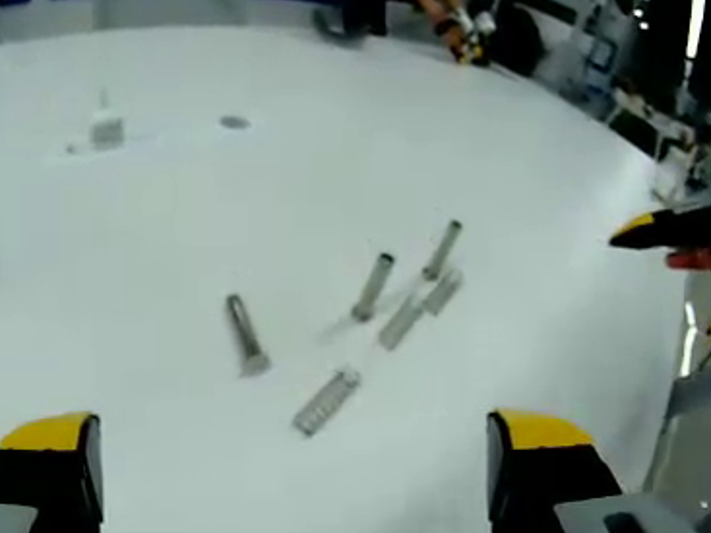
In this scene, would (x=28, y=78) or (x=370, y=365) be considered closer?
(x=370, y=365)

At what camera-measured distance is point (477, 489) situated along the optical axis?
22.6 centimetres

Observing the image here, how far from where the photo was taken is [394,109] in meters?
0.684

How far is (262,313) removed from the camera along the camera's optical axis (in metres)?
0.282

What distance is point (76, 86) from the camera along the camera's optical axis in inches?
17.96

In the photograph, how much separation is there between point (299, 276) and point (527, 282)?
24.3 cm

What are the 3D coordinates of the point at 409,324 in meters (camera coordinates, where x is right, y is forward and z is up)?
(0.042, 0.312, -0.044)

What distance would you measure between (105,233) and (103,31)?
0.749m

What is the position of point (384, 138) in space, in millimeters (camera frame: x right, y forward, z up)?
(45, 572, 182)

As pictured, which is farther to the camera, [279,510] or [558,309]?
[558,309]

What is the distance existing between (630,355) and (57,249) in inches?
21.68

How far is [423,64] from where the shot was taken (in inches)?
42.89

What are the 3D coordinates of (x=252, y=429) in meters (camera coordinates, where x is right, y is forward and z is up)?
(-0.055, 0.217, -0.094)

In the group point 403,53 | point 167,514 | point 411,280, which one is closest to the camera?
point 167,514

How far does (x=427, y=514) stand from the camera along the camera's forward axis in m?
0.207

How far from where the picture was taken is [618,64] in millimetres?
2775

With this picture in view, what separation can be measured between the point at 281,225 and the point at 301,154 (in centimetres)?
14.6

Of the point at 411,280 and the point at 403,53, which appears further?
the point at 403,53

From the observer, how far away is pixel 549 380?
0.312 m

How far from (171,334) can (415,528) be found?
0.631 feet

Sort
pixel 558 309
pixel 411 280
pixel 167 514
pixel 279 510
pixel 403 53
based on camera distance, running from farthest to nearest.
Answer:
1. pixel 403 53
2. pixel 558 309
3. pixel 411 280
4. pixel 279 510
5. pixel 167 514

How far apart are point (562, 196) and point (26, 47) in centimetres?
106.3

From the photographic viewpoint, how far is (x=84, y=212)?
11.51 inches
